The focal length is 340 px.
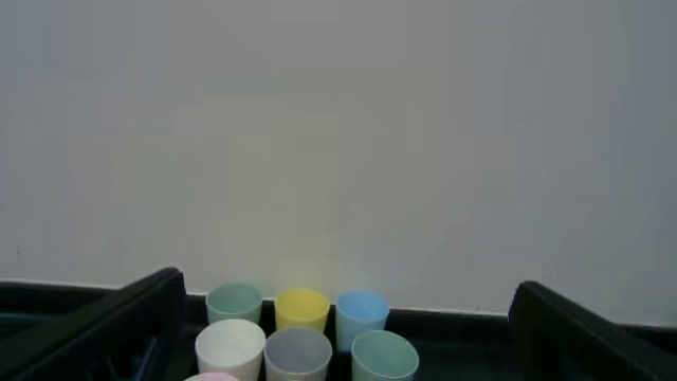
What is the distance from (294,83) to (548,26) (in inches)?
13.38

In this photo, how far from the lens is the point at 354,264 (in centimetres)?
51.0

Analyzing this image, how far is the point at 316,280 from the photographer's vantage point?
516 mm

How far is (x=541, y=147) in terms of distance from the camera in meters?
0.482

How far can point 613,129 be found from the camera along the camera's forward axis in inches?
18.94

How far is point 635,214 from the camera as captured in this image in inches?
20.45

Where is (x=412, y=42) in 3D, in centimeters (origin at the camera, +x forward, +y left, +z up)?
(44.1, -10.5, 19.2)

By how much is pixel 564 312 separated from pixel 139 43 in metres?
0.514

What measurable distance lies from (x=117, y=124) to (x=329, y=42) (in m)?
0.303

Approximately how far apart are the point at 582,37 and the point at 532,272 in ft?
1.115

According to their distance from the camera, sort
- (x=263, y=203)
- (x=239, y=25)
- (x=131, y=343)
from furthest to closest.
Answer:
(x=263, y=203) → (x=239, y=25) → (x=131, y=343)

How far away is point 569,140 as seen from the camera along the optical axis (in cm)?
48.2

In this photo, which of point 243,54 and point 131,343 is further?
point 243,54

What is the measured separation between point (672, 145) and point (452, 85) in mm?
343

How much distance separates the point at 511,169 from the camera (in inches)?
19.22

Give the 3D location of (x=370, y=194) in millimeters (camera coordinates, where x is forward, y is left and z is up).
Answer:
(486, -56, -4)

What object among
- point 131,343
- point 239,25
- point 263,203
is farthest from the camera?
point 263,203

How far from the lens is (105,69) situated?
1.449 feet

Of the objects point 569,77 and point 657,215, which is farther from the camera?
point 657,215

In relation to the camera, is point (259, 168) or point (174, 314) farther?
point (259, 168)

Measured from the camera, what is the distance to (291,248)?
0.504m

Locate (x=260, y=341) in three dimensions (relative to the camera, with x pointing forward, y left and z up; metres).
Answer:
(0.394, 0.081, -0.173)

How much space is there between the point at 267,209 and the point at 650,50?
0.560 meters
